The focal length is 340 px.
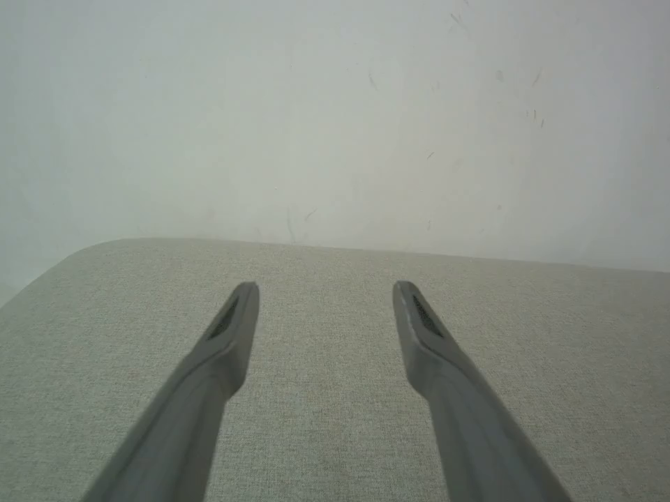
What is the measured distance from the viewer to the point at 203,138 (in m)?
0.568

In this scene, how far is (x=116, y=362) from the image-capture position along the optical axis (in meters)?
0.272

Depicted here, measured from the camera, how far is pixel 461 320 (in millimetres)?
340

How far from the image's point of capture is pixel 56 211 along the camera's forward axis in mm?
630

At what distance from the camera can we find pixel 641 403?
265mm

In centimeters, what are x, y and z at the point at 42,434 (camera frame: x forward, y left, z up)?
(22.0, 19.0, -11.9)

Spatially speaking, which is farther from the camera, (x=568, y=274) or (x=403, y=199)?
(x=403, y=199)

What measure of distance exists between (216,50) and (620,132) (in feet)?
2.272

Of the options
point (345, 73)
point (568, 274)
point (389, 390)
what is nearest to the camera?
point (389, 390)

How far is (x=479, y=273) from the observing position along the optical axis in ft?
1.467

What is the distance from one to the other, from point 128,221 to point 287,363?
0.526m

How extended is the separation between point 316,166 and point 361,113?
4.56 inches

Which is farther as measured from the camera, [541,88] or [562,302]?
[541,88]

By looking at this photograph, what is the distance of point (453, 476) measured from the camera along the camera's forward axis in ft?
0.205

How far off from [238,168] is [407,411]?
1.594 feet

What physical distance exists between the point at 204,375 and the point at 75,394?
0.249 metres

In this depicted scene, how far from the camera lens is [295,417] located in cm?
23.7

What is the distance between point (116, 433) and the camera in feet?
0.725

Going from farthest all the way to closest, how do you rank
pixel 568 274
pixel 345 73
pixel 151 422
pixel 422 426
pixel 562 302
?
pixel 345 73
pixel 568 274
pixel 562 302
pixel 422 426
pixel 151 422

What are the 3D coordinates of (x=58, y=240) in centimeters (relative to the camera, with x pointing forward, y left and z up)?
(66.1, 53.8, 2.0)

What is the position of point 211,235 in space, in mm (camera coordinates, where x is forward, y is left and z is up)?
(657, 236, 30)

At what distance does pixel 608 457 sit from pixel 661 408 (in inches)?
3.30
